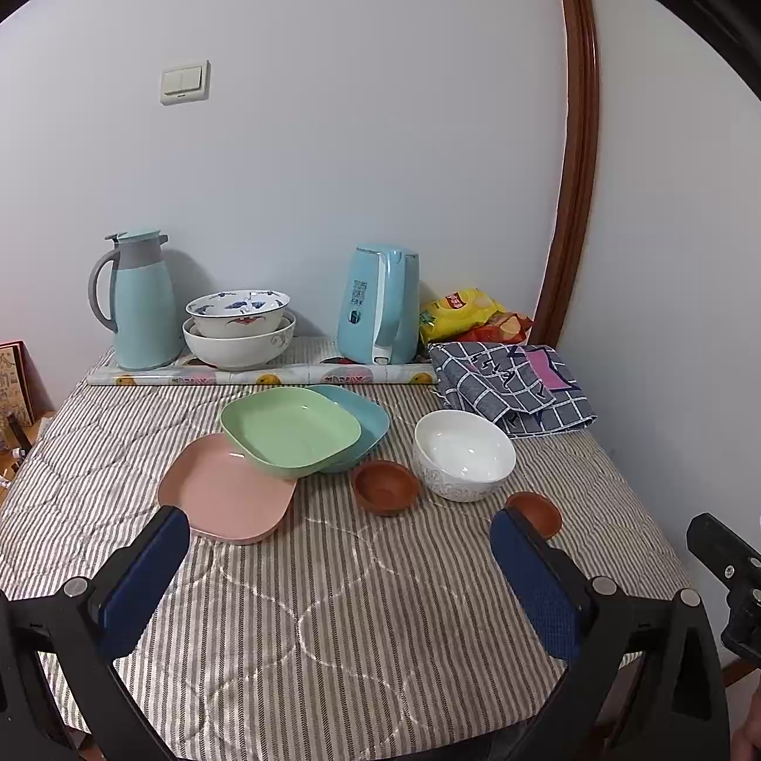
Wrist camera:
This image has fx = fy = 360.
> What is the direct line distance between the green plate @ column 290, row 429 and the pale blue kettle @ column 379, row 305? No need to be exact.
0.26 m
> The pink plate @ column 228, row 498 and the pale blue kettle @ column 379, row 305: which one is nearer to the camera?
The pink plate
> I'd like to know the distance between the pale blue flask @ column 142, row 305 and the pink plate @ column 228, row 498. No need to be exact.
0.37 m
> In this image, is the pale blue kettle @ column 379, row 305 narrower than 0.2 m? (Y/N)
Y
